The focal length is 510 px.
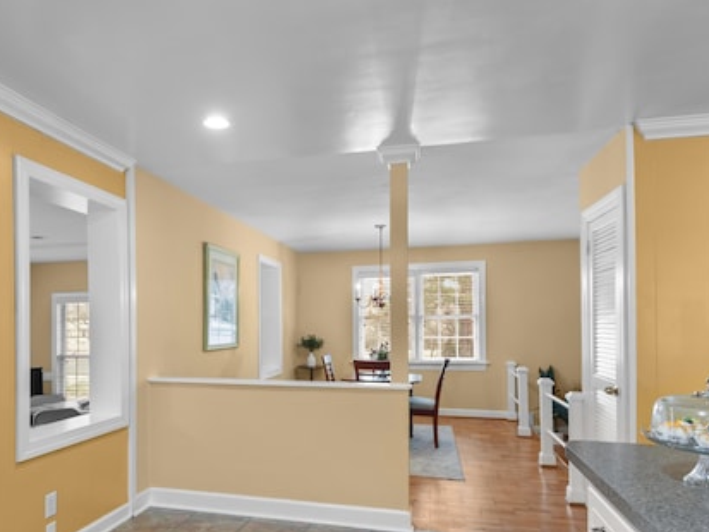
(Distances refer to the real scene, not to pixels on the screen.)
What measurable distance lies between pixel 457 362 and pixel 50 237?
17.8ft

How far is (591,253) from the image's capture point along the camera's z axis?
368cm

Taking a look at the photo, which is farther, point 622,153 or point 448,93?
point 622,153

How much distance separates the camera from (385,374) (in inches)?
240

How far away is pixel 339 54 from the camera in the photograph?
6.93 feet

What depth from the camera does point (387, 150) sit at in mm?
3260

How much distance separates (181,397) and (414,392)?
4372 millimetres

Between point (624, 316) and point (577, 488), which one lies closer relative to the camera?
point (624, 316)

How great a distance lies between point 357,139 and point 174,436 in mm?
2270

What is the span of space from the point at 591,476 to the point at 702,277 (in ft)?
6.63

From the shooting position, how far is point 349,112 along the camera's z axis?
2.70 metres

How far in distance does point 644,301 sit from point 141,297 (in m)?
3.00

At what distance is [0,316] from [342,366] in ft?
18.6

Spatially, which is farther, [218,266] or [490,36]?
[218,266]

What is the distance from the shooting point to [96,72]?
2.13 meters

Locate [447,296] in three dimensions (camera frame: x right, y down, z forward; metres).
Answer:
(1.24, 0.43, 7.31)

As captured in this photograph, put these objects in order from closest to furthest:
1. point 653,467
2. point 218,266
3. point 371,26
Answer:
point 653,467 < point 371,26 < point 218,266

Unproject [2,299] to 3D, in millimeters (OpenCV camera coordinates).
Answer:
(-1635, 153, 2197)

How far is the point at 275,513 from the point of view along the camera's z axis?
3.15 metres

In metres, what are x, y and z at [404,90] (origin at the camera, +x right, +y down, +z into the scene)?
(0.21, -0.80, 2.47)

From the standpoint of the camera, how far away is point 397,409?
10.1 feet

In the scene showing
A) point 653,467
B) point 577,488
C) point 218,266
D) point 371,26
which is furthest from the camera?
point 218,266

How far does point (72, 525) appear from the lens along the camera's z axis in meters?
2.52
